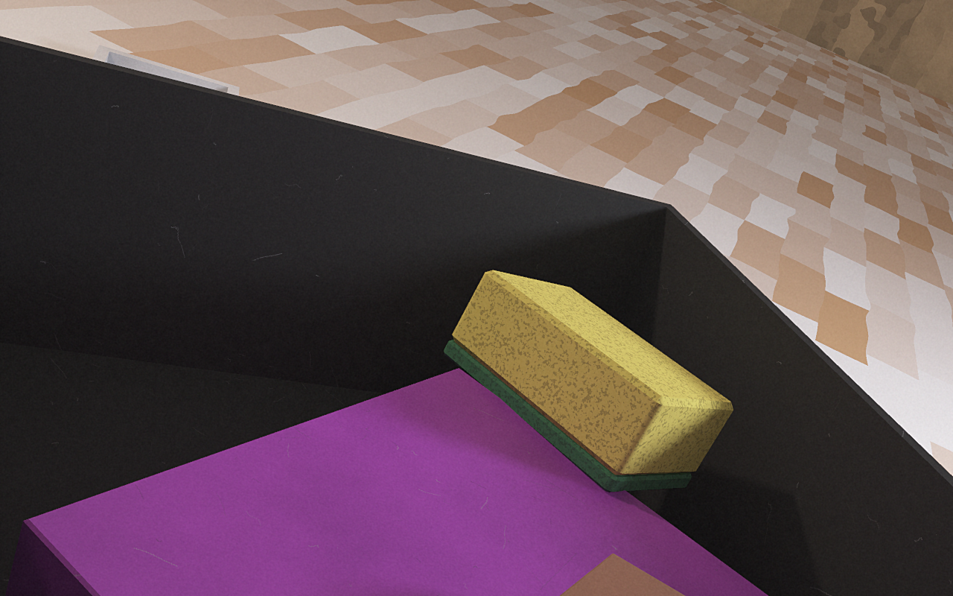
From the camera's viewpoint, the farther of point 530,115 and point 111,185 is point 530,115.
From the camera's viewpoint, the farther of the sponge near 587,384 and point 324,504 is the sponge near 587,384.
From the camera's viewpoint, the farther of point 185,208 and point 575,417 is point 185,208.
From the camera's viewpoint, the farther of point 158,70 and point 840,103 is point 840,103.
The distance separating point 158,70 and the sponge near 587,384 is roughly 48 centimeters.
Measured in 3D, the distance from point 575,417 to point 840,103 is 182 centimeters.
As the crow flies, point 111,185 to point 324,504 is 17 centimeters.
